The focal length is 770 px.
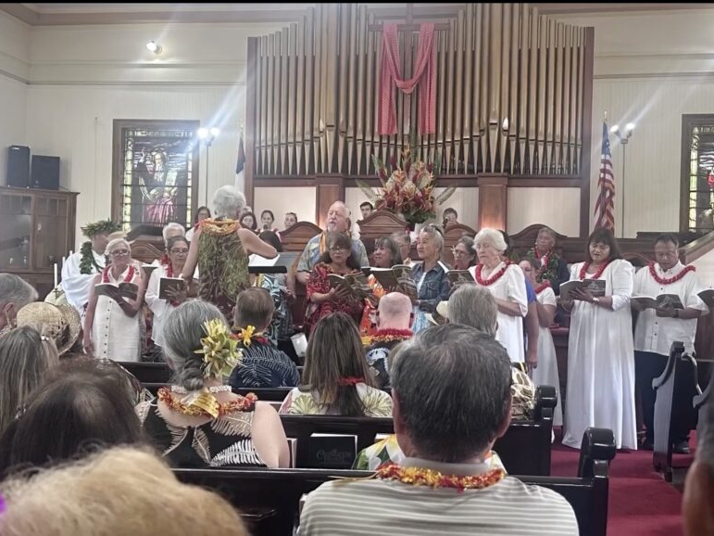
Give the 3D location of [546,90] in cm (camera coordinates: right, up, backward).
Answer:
(255, 239, -1022)

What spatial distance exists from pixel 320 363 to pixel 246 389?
0.70m

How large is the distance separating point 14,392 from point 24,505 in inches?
70.4

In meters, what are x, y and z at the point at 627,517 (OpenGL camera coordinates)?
(1.34, -1.24, -3.75)

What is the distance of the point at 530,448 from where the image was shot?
292cm

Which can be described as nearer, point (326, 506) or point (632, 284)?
point (326, 506)

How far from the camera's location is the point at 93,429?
156cm

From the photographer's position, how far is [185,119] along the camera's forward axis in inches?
473

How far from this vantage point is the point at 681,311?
5414mm

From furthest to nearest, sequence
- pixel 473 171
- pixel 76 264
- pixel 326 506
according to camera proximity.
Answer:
pixel 473 171 > pixel 76 264 > pixel 326 506

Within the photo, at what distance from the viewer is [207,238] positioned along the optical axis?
192 inches

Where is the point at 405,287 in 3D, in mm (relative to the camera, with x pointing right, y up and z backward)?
(296, -117, -4702)

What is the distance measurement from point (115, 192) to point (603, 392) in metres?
9.06

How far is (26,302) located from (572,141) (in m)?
8.10

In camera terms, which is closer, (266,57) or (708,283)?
(708,283)

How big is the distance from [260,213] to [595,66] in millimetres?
5229

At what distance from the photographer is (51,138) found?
1229 cm

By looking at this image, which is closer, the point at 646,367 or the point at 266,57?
the point at 646,367

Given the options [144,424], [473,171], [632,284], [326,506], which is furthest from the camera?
[473,171]

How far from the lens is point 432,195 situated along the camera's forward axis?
9803 millimetres

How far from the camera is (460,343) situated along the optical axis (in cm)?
165

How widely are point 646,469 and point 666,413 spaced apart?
1.30 feet

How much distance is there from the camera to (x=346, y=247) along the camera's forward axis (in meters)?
4.93
